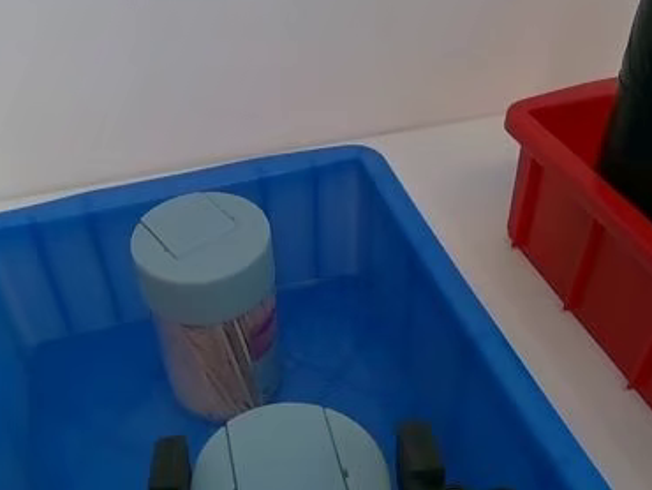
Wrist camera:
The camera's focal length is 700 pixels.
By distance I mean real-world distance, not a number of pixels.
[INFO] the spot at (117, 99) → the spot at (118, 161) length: 39 mm
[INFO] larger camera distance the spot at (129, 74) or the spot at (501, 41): the spot at (501, 41)
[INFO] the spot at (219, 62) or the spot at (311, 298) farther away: the spot at (219, 62)
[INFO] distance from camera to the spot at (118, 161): 387 mm
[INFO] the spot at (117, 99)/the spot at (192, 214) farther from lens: the spot at (117, 99)
